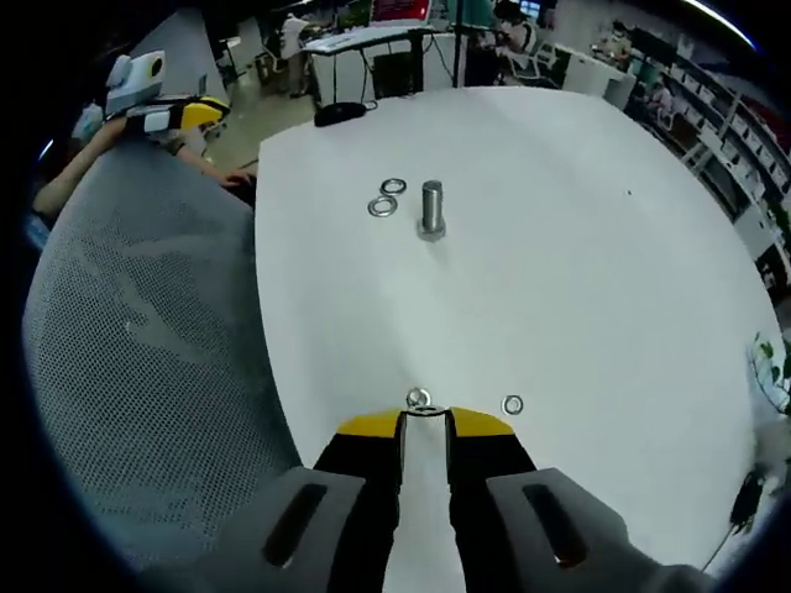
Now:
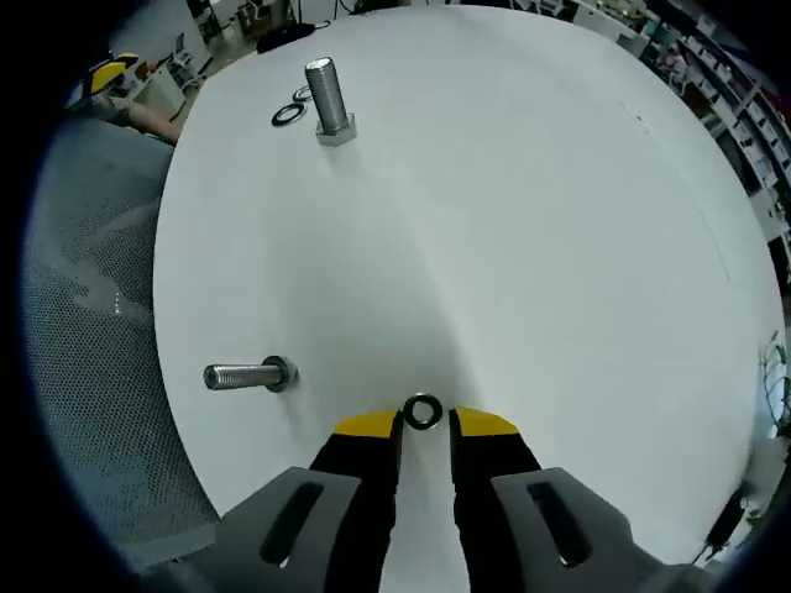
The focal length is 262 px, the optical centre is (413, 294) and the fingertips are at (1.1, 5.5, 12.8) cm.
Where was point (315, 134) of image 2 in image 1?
[416, 229]
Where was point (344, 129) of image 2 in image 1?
[439, 230]
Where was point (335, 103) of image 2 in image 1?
[437, 213]
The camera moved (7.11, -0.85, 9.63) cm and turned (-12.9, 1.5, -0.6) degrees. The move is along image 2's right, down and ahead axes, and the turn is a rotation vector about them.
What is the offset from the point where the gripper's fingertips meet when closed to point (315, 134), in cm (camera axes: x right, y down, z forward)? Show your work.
Same point in image 1: (416, 229)
Lens distortion: too large to triangulate
Depth ~ 16.2 cm
Right of the camera ~ -7.5 cm
Down from the camera ~ -12.3 cm
Offset = (right, down, depth) - fingertips = (-7.5, -12.3, 16.2) - (1.1, 5.5, 12.8) = (-8.6, -17.8, 3.4) cm
Would closing now pinch that exact spot? no
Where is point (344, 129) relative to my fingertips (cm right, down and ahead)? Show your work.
Same point in image 1: (439, 230)
Lens distortion: too large to triangulate
Depth ~ 15.7 cm
Right of the camera ~ -5.1 cm
Down from the camera ~ -12.0 cm
Offset = (right, down, depth) - fingertips = (-5.1, -12.0, 15.7) - (1.1, 5.5, 12.8) = (-6.2, -17.5, 2.9) cm
Would closing now pinch that exact spot? no
